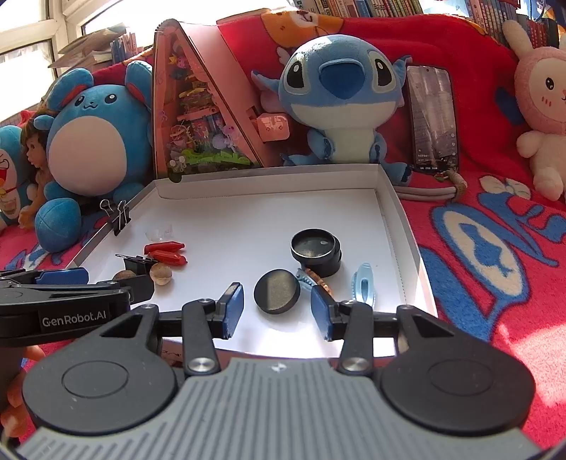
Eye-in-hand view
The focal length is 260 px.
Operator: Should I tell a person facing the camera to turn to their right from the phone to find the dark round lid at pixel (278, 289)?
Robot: yes
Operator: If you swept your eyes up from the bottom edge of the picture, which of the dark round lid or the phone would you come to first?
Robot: the dark round lid
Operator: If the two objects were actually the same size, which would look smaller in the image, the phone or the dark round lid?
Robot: the phone
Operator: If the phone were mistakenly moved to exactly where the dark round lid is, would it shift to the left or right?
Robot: left
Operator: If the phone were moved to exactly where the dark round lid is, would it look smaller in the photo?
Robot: no
